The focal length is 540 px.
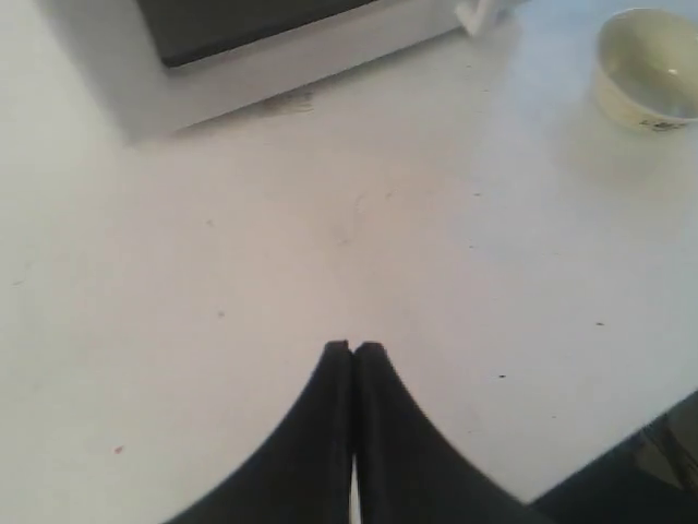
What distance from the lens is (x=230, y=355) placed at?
38.9 cm

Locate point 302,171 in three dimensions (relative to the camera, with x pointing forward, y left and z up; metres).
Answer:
(0.466, 0.039, 0.057)

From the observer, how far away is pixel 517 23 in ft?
1.873

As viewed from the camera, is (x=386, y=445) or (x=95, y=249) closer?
(x=386, y=445)

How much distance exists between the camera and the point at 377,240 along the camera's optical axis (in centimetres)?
44.0

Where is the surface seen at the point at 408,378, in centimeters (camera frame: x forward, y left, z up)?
(38.9, -4.4, -10.1)

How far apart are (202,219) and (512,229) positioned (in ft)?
0.841

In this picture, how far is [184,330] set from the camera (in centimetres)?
39.5

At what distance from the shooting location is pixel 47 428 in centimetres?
36.0

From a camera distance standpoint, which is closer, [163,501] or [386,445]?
[386,445]

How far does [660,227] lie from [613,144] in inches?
3.51

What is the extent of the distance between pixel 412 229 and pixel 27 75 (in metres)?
0.369

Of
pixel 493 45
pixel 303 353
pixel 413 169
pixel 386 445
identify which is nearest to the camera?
pixel 386 445

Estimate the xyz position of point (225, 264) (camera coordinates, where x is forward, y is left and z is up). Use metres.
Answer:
(0.421, 0.096, -0.021)

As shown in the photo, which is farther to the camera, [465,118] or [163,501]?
[465,118]

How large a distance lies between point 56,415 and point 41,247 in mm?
129

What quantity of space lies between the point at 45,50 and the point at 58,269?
0.729ft

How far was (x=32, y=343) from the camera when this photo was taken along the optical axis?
384mm

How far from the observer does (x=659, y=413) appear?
0.386 metres

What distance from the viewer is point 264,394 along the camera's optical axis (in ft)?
1.239

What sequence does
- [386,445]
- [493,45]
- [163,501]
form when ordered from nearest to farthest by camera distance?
[386,445], [163,501], [493,45]

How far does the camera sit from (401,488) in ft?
0.216

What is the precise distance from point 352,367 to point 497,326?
0.330 meters
